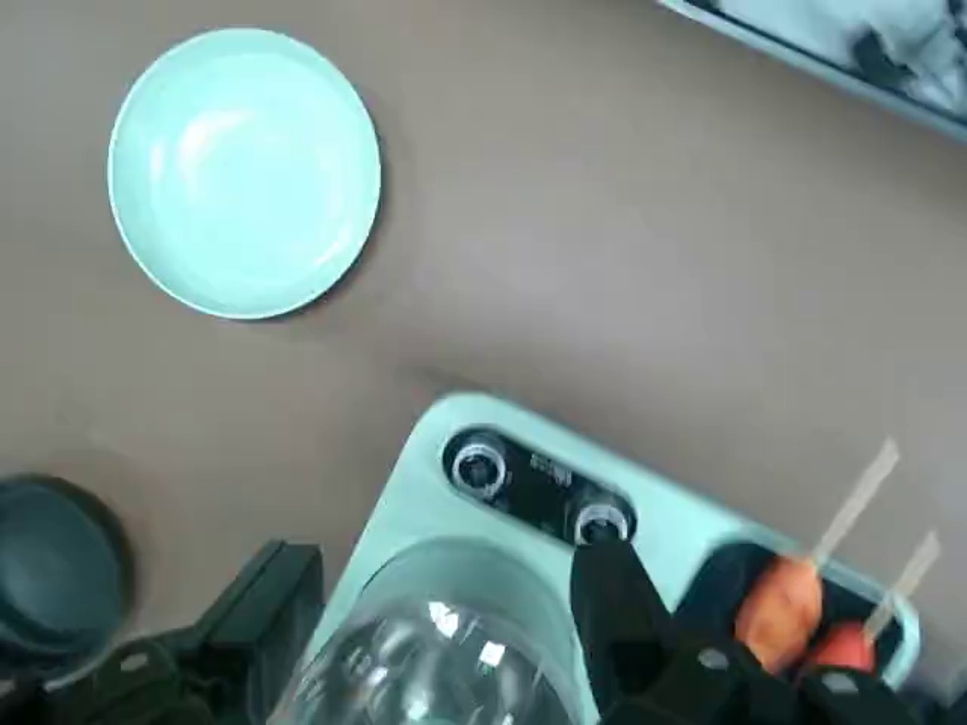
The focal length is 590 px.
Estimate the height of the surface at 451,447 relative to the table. 0.06 meters
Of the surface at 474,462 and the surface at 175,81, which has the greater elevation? the surface at 474,462
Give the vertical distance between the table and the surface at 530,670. 0.13 meters
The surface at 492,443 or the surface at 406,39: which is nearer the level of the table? the surface at 406,39
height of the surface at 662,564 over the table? 0.05 meters
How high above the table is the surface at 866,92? 0.00 meters
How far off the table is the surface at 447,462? 0.06 meters
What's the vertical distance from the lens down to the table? 0.42 meters
